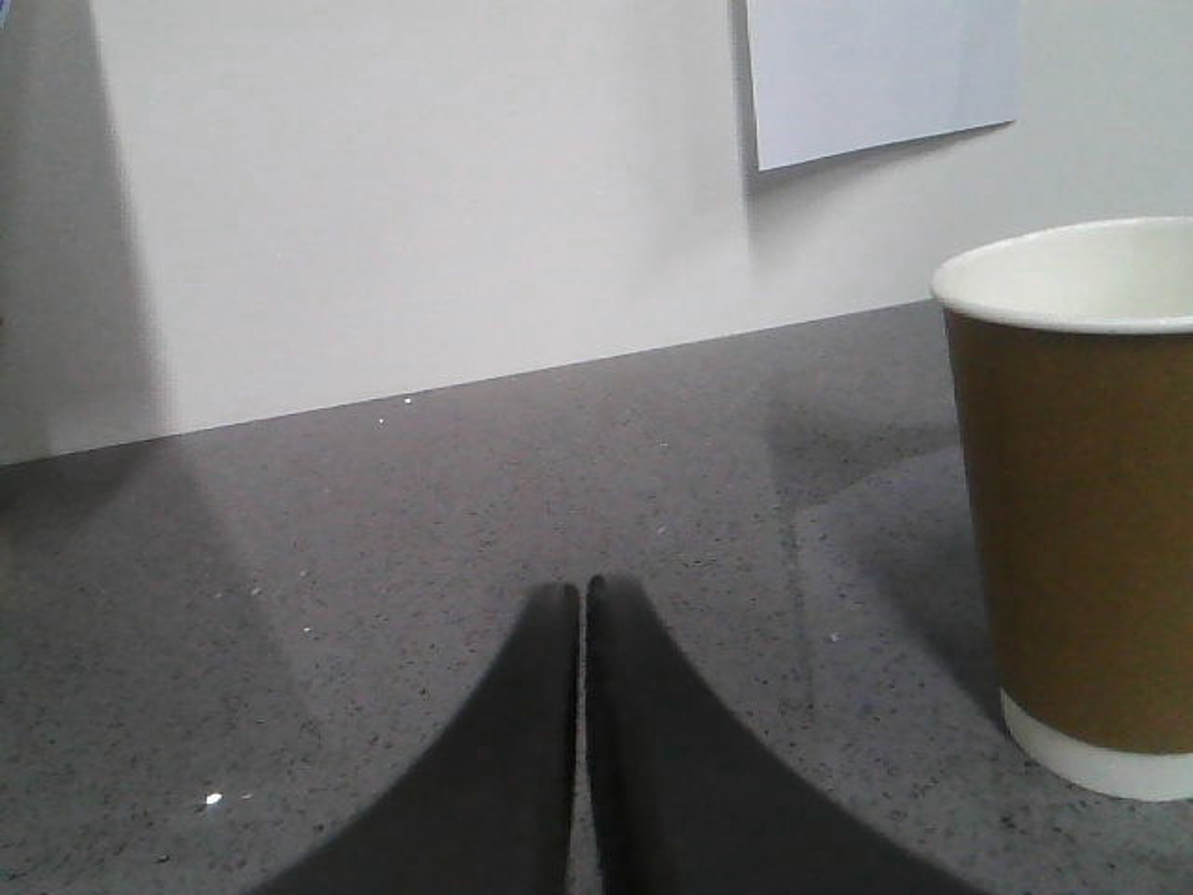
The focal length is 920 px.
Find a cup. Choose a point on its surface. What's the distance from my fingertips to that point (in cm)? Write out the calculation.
Where the fingertips would meet: at (579, 630), depth: about 12.0 cm
Cup: at (1100, 278), depth: about 25.5 cm
Forward = object depth - fingertip depth = 25.5 - 12.0 = 13.5 cm
Right of the fingertips: about 14.3 cm
Down from the fingertips: about -6.3 cm
Straight-line distance = sqrt(forward^2 + right^2 + down^2) = sqrt(13.5^2 + 14.3^2 + (-6.3)^2) = 20.7 cm
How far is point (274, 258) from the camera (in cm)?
61.3
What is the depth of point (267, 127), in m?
0.589
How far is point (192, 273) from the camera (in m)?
0.613
